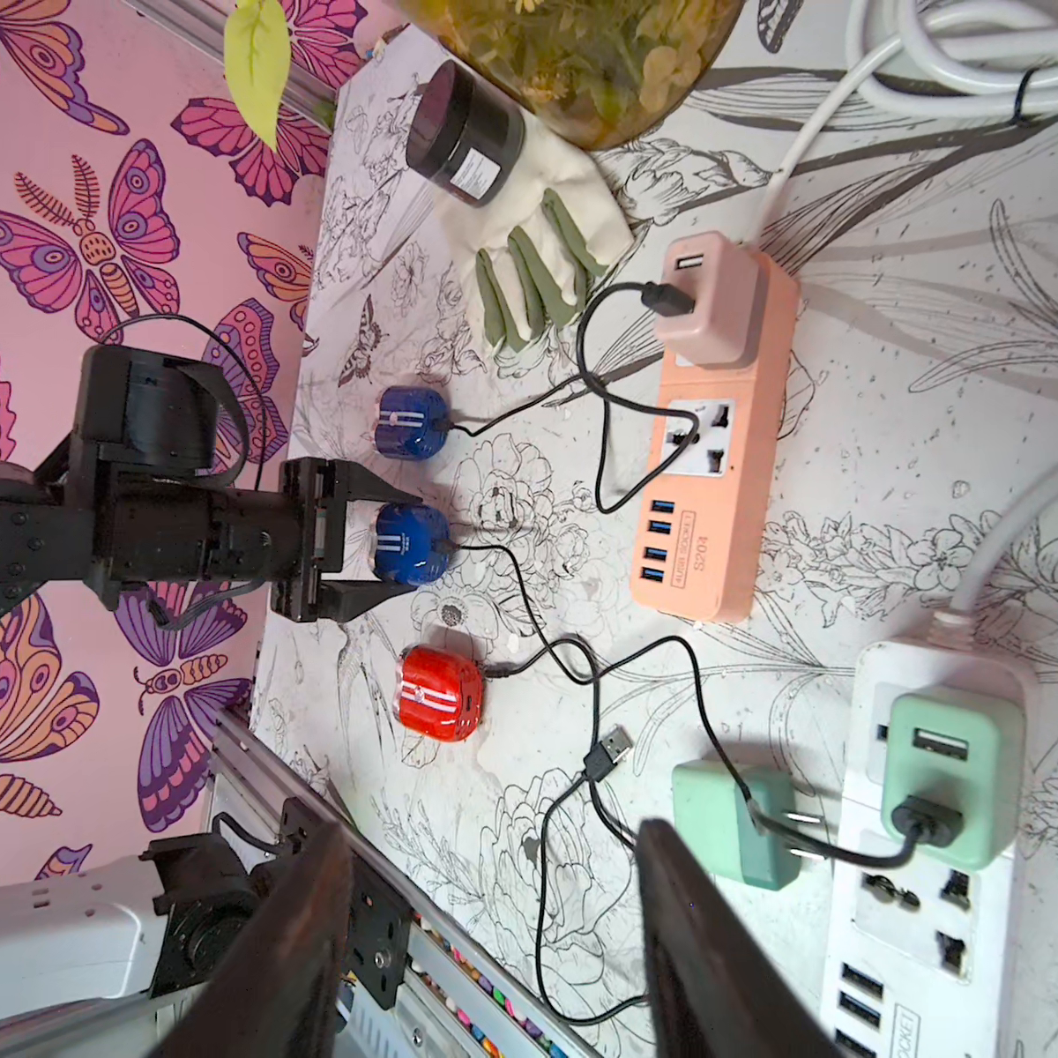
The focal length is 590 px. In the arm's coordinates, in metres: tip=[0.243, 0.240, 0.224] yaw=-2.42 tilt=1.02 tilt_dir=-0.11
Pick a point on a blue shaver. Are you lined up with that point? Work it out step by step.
Blue shaver: pixel (411, 542)
Going straight down, the gripper lands at: (868, 748)
Offset right in the image ≈ -0.276 m
Offset up in the image ≈ 0.104 m
Image right, in the arm's axes = (cos(yaw), sin(yaw)) = (cos(-2.42), sin(-2.42)) = (-0.751, -0.661)
Image up, in the arm's axes = (-sin(yaw), cos(yaw)) = (0.661, -0.751)
Move = offset right × image right + offset up × image up = -0.276 × (-0.751, -0.661) + 0.104 × (0.661, -0.751) = (0.276, 0.104) m
Target = tip + move = (0.243, 0.240) + (0.276, 0.104) = (0.519, 0.344) m
Distance to move = √(0.276² + 0.104²) = 0.295 m
Lined up (within 0.02 m)? 0.295 ≥ 0.02, so no
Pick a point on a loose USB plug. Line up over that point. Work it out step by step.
Loose USB plug: pixel (616, 743)
Going straight down, the gripper lands at: (868, 748)
Offset right in the image ≈ -0.130 m
Offset up in the image ≈ -0.013 m
Image right, in the arm's axes = (cos(yaw), sin(yaw)) = (cos(-2.42), sin(-2.42)) = (-0.751, -0.661)
Image up, in the arm's axes = (-sin(yaw), cos(yaw)) = (0.661, -0.751)
Move = offset right × image right + offset up × image up = -0.130 × (-0.751, -0.661) + (-0.013) × (0.661, -0.751) = (0.089, 0.096) m
Target = tip + move = (0.243, 0.240) + (0.089, 0.096) = (0.332, 0.336) m
Distance to move = √(0.089² + 0.096²) = 0.131 m
Already lined up (within 0.02 m)? 0.131 ≥ 0.02, so no
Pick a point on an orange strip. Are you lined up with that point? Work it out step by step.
Orange strip: pixel (711, 475)
Going straight down, the gripper lands at: (868, 748)
Offset right in the image ≈ -0.050 m
Offset up in the image ≈ 0.105 m
Image right, in the arm's axes = (cos(yaw), sin(yaw)) = (cos(-2.42), sin(-2.42)) = (-0.751, -0.661)
Image up, in the arm's axes = (-sin(yaw), cos(yaw)) = (0.661, -0.751)
Move = offset right × image right + offset up × image up = -0.050 × (-0.751, -0.661) + 0.105 × (0.661, -0.751) = (0.107, -0.046) m
Target = tip + move = (0.243, 0.240) + (0.107, -0.046) = (0.350, 0.194) m
Distance to move = √(0.107² + (-0.046)²) = 0.116 m
Lined up (within 0.02 m)? 0.116 ≥ 0.02, so no
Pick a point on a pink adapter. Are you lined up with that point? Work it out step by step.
Pink adapter: pixel (707, 303)
Going straight down, the gripper lands at: (868, 748)
Offset right in the image ≈ -0.023 m
Offset up in the image ≈ 0.156 m
Image right, in the arm's axes = (cos(yaw), sin(yaw)) = (cos(-2.42), sin(-2.42)) = (-0.751, -0.661)
Image up, in the arm's axes = (-sin(yaw), cos(yaw)) = (0.661, -0.751)
Move = offset right × image right + offset up × image up = -0.023 × (-0.751, -0.661) + 0.156 × (0.661, -0.751) = (0.120, -0.102) m
Target = tip + move = (0.243, 0.240) + (0.120, -0.102) = (0.363, 0.138) m
Distance to move = √(0.120² + (-0.102)²) = 0.157 m
Lined up (within 0.02 m)? 0.157 ≥ 0.02, so no
